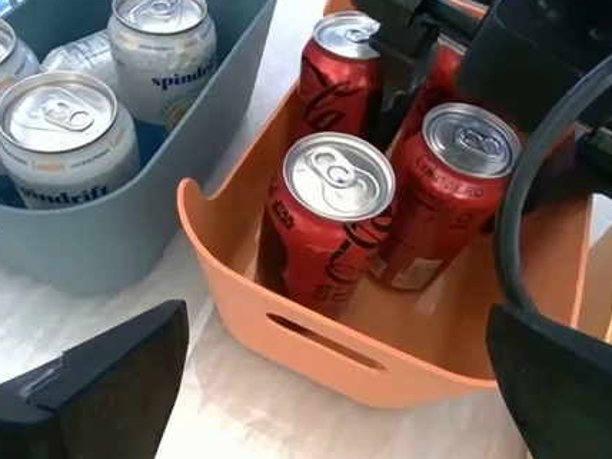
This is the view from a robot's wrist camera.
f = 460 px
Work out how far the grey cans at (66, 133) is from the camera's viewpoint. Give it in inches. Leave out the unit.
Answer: 8.4
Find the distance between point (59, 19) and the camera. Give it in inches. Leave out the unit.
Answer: 14.4
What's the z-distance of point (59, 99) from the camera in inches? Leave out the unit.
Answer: 8.8
